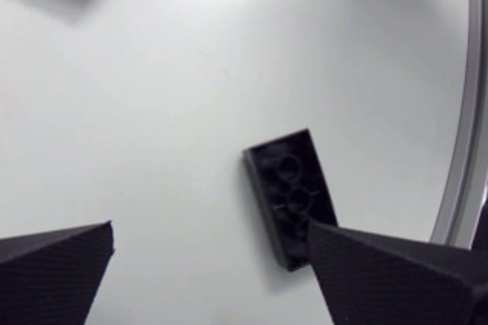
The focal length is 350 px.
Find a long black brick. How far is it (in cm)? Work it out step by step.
Pixel: (290, 194)
Edge pixels: (261, 212), (328, 190)
Apparent size = sqrt((328 - 261)^2 + (212 - 190)^2) = 71 px
Real size ≈ 3.5 cm
Depth = focal length * real size / apparent size = 350 * 3.5 / 71 = 17.3 cm
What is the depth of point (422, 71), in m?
0.202
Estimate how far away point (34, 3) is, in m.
0.178
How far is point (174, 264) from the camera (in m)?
0.172
